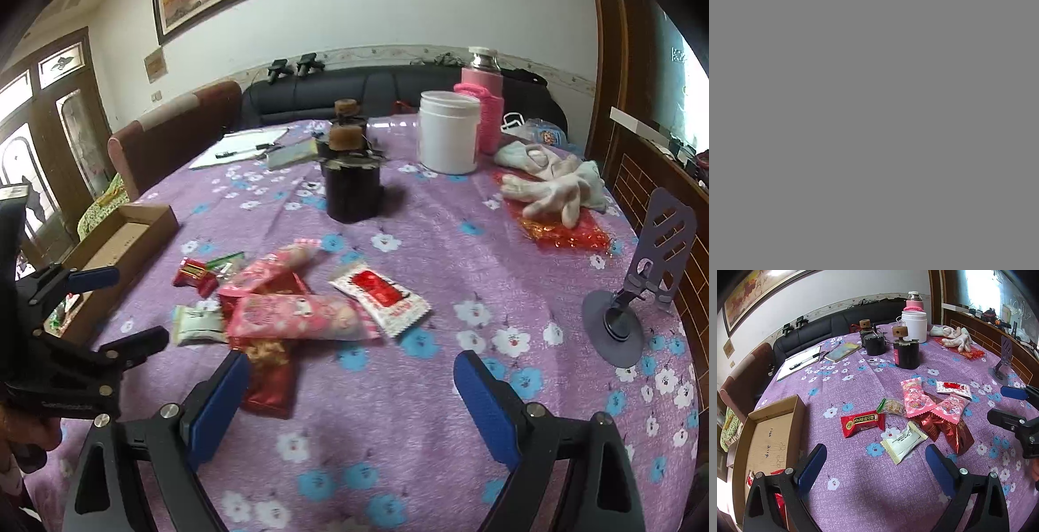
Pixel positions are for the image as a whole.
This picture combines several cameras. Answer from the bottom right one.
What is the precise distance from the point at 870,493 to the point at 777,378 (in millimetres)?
491

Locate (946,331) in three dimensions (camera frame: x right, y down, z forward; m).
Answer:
(0.258, -0.283, 0.332)

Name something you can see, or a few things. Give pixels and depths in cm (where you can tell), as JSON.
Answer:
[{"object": "red label", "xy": [949, 386], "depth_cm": 20.0}, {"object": "desk", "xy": [857, 487], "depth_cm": 13.0}, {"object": "open cardboard box", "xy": [775, 431], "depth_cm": 19.7}, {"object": "cream packet", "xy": [903, 444], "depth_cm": 14.5}, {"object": "clear green-edged packet", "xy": [892, 406]}, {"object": "red packet", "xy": [862, 423], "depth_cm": 17.1}]

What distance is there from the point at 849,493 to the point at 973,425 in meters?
0.208

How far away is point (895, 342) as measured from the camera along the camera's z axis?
23.0cm

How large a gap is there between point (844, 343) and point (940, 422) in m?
0.443

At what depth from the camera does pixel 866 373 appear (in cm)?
26.5

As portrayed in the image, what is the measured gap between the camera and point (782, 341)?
0.970 metres

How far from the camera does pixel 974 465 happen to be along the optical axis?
0.117m

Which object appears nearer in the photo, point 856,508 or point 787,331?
point 856,508

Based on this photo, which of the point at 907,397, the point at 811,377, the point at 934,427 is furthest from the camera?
the point at 811,377

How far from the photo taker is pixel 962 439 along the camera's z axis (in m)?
0.124

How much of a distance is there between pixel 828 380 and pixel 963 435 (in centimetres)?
29.0

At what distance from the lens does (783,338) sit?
973 millimetres

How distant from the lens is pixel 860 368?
28.8 cm

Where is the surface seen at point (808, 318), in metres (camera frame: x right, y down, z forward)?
(-0.830, -1.121, 1.045)

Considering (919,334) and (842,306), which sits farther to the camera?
(842,306)

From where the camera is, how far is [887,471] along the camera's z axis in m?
0.139
